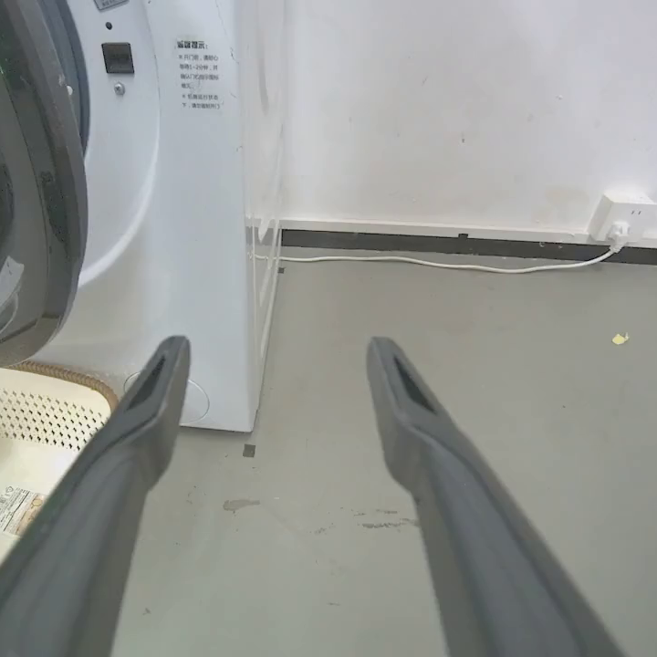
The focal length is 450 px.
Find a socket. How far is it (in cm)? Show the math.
Position in the image: (627, 208)
Edge pixels: (594, 216), (656, 218)
Apparent size = sqrt((656 - 594)^2 + (218 - 216)^2) = 62 px
True size: about 11.7 cm
Distance from the camera = focal length * true size / apparent size = 450 * 11.7 / 62 = 84.9 cm
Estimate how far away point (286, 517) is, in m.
0.564
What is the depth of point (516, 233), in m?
0.933
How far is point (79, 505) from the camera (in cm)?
6.7
